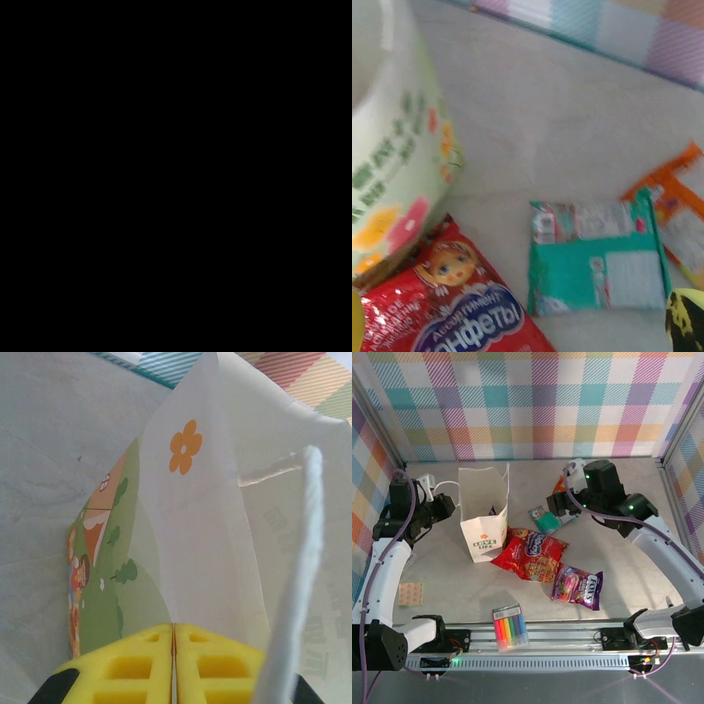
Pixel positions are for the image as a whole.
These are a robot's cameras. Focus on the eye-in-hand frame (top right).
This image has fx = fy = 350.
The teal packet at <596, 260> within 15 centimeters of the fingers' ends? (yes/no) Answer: No.
